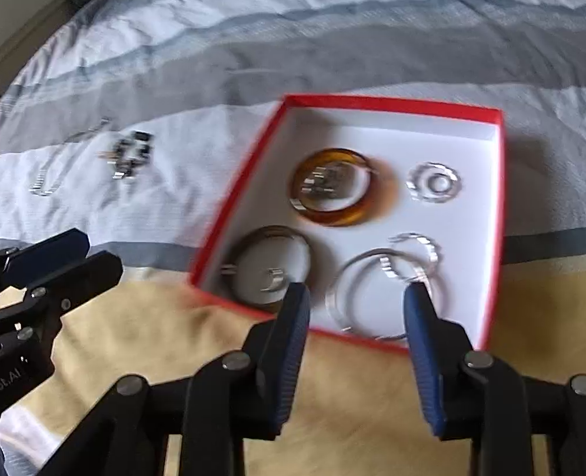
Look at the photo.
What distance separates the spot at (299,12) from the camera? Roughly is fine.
20in.
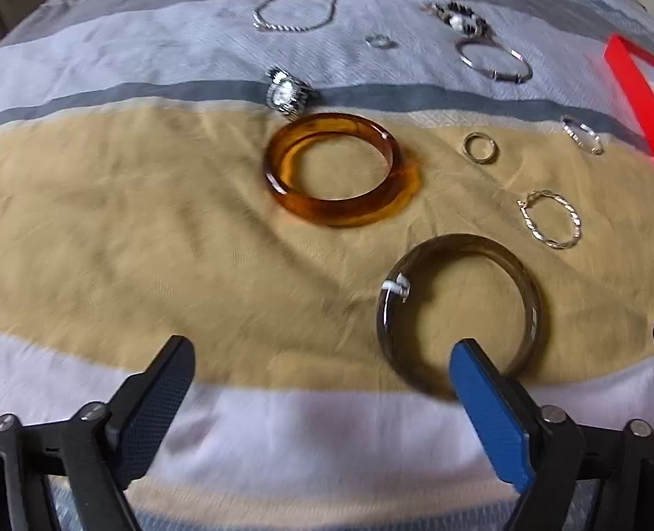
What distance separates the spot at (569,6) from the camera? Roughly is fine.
13in.
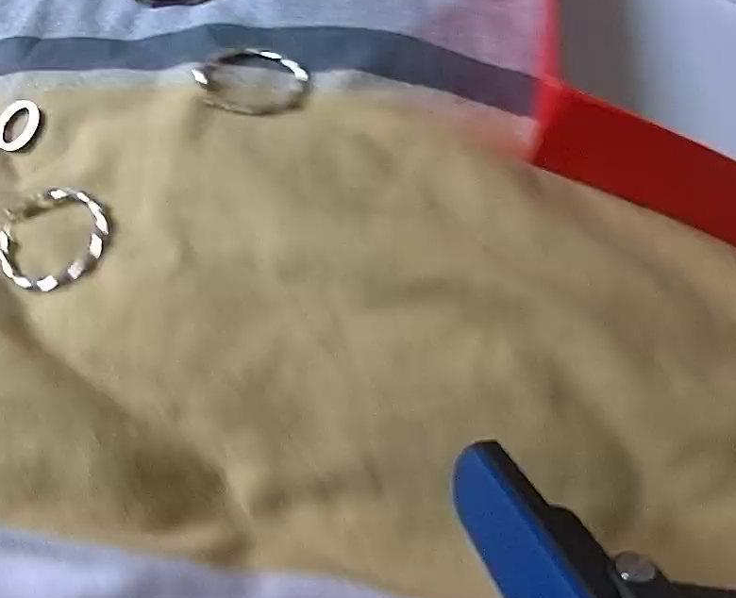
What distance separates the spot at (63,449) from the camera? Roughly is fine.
5in.
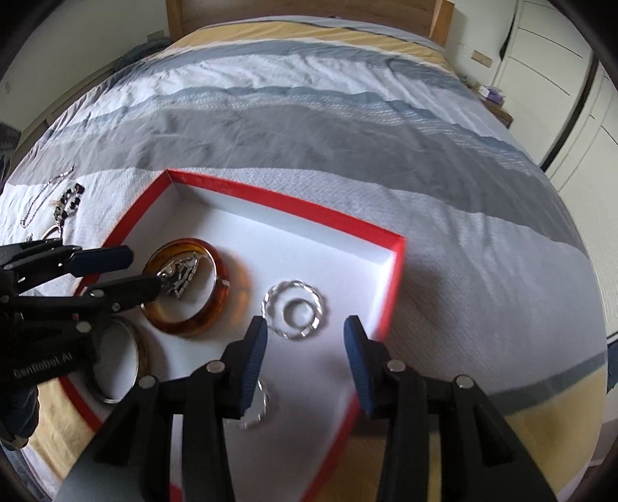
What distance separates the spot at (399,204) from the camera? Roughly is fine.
8in.
